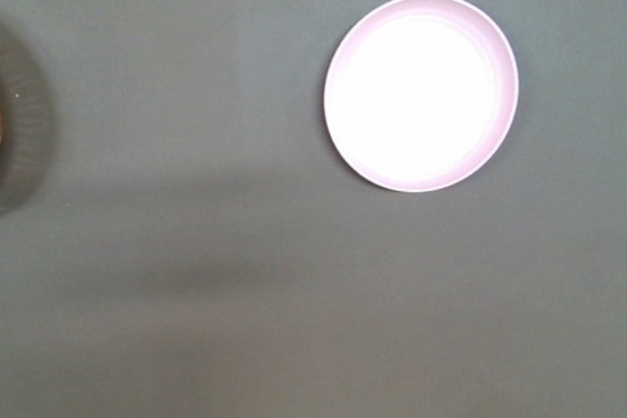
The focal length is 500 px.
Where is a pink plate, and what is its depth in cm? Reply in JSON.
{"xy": [421, 83], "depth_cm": 52.2}
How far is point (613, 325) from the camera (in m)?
0.586
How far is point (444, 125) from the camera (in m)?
0.531
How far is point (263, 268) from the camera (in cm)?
60.0
